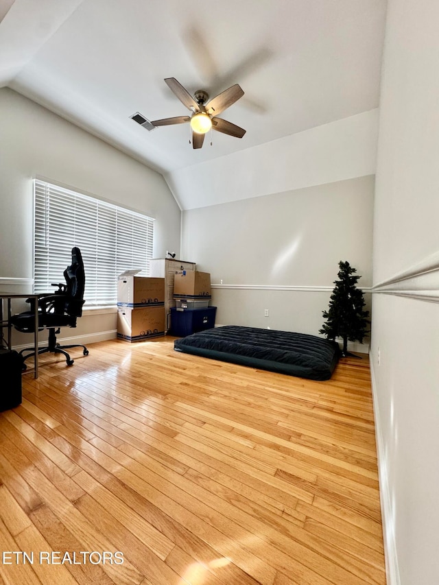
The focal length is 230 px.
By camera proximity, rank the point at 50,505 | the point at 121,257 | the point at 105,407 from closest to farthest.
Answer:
1. the point at 50,505
2. the point at 105,407
3. the point at 121,257

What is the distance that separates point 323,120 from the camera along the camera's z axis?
2.90 meters

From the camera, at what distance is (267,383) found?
83.0 inches

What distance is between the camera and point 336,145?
3090 millimetres

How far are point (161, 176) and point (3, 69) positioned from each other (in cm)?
251

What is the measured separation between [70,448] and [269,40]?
3.40 metres

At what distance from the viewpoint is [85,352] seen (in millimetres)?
2830

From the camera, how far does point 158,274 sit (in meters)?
4.20

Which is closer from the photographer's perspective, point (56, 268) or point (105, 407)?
point (105, 407)

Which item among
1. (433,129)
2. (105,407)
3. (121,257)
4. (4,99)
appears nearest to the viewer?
(433,129)

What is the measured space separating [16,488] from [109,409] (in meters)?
0.64

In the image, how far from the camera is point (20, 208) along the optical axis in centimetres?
272

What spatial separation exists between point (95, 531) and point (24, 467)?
565mm

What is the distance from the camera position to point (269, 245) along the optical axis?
3930mm

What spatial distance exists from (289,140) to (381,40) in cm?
137

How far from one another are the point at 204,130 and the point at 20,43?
5.77 feet

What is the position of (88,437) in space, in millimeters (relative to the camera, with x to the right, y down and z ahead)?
(-755, 836, 1304)

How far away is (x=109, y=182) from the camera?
3.62 meters

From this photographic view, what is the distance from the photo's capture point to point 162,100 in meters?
2.71

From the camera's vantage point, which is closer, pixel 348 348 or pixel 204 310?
pixel 348 348

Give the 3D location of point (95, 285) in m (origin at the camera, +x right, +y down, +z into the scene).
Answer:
(-1.95, -0.11, 3.57)

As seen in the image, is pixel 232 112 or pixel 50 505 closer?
pixel 50 505

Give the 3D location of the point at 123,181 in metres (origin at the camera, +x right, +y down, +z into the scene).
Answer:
(-1.62, -1.88, 3.84)
